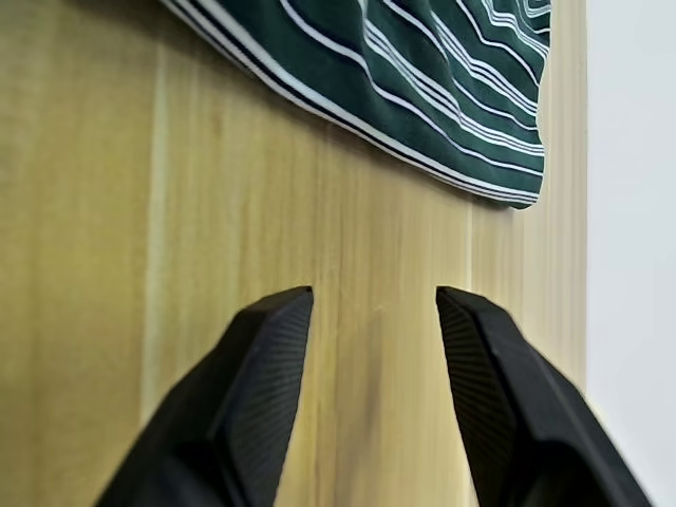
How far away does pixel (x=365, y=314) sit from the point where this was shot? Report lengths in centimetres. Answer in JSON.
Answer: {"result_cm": 14.9}
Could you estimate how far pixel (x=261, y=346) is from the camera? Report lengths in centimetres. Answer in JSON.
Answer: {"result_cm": 6.5}
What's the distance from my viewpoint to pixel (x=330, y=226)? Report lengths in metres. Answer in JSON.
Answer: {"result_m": 0.133}
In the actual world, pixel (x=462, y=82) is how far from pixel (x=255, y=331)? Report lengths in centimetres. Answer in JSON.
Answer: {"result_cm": 19.8}
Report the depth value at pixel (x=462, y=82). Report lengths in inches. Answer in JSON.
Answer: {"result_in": 7.6}
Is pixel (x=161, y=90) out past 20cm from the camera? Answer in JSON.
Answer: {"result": false}
